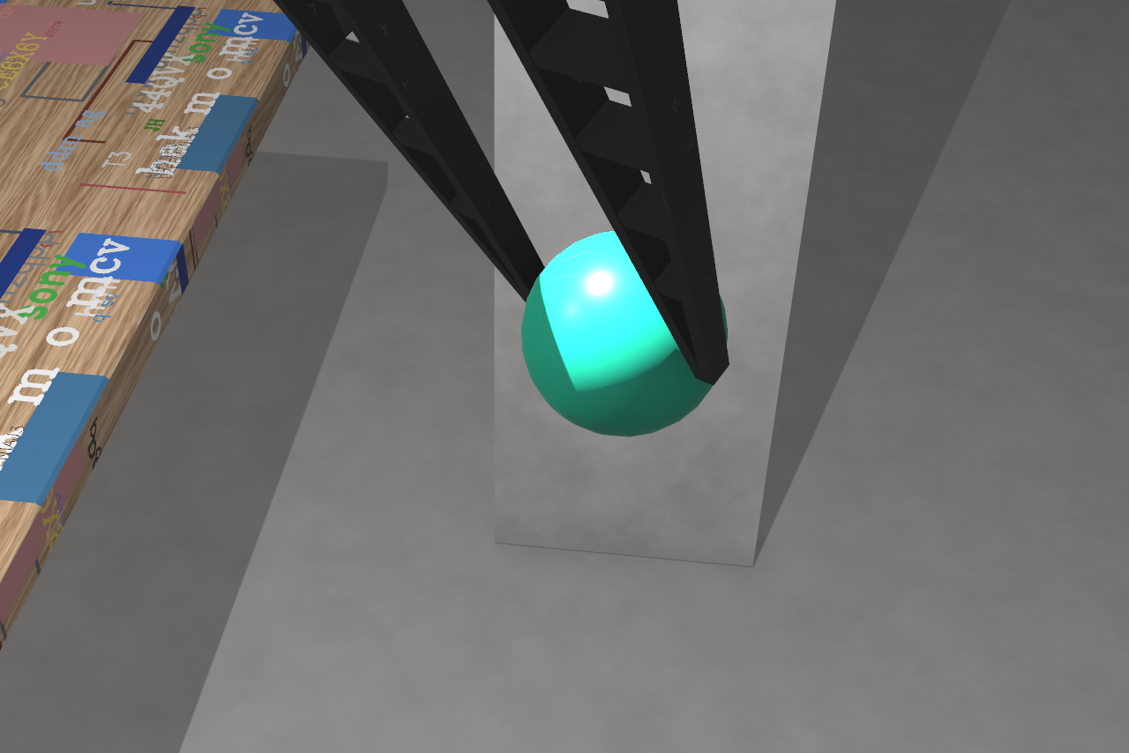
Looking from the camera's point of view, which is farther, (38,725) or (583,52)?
(38,725)

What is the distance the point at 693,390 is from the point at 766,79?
3.036ft

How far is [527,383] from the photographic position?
1385 millimetres

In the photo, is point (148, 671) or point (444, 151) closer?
point (444, 151)

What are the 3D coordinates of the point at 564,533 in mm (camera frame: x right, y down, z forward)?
(0, 152, 1495)

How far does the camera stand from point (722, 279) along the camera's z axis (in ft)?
4.243

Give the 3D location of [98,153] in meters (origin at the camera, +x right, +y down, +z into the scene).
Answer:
(-0.269, -0.129, 0.895)

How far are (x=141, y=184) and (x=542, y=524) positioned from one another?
70.3 centimetres

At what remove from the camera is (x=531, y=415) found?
4.617ft

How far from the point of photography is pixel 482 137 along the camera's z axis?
7.000ft

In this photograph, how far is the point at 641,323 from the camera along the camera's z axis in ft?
0.919

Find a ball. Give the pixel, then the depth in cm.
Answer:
[605, 344], 28.1 cm

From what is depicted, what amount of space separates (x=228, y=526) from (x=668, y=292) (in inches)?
51.94

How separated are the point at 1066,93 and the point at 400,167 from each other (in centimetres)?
99.3

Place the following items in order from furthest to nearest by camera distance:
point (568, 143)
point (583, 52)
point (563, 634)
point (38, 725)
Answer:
point (563, 634) → point (38, 725) → point (568, 143) → point (583, 52)

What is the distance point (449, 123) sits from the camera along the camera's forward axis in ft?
0.901

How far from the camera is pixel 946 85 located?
229.2cm

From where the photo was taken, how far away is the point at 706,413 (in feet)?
4.541
